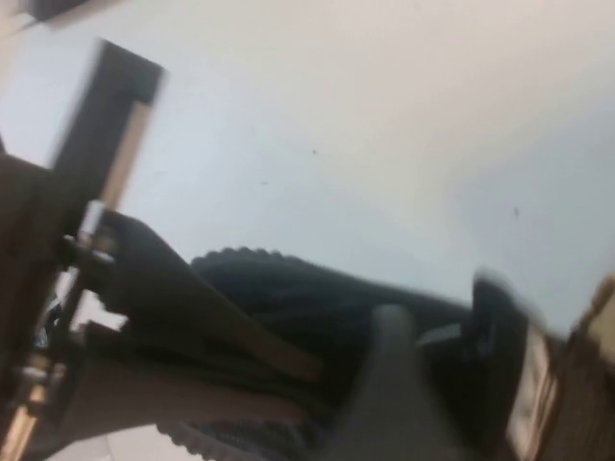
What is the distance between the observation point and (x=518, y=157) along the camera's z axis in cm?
43.8

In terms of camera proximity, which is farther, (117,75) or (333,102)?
(333,102)

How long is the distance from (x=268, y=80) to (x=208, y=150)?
0.09m

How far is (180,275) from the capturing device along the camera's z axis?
0.15 m

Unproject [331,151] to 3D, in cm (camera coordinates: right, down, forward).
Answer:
(2.7, -7.3, 49.1)

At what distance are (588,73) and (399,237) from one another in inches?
7.40

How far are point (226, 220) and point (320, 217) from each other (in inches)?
3.36

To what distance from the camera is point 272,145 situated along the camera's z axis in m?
0.51

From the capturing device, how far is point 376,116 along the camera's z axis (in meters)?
0.49

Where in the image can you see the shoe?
(289, 299)

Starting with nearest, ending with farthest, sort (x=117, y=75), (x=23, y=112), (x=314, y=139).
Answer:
(x=117, y=75) → (x=314, y=139) → (x=23, y=112)

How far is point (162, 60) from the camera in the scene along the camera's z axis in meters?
0.59

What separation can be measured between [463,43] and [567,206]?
16.4 centimetres

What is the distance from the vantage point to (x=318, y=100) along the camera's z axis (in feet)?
1.68

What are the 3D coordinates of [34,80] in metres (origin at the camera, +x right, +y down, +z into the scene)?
(-0.289, -0.172, 0.637)

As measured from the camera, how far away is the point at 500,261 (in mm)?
418

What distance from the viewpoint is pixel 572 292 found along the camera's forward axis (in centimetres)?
39.7

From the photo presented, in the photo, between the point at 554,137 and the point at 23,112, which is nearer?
the point at 554,137
